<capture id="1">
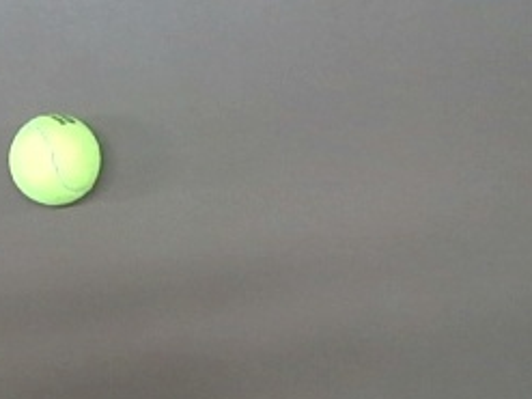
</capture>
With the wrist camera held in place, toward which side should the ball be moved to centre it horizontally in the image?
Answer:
right
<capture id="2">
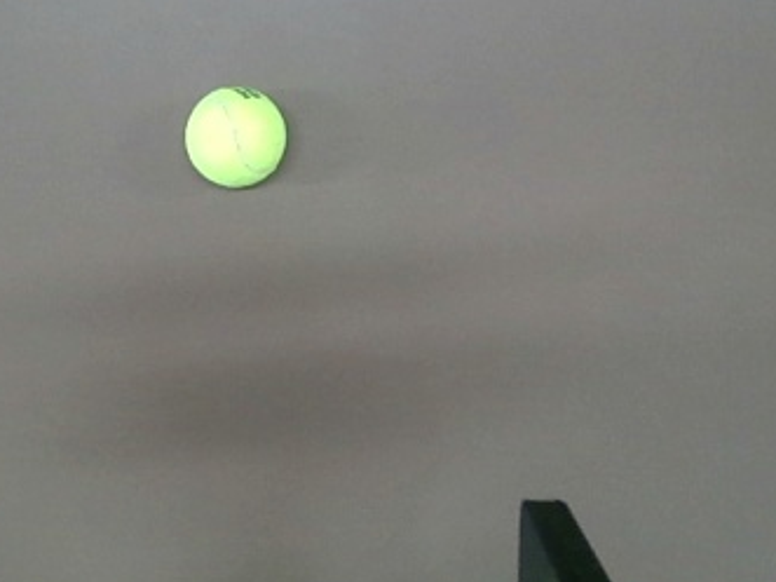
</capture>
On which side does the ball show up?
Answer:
left
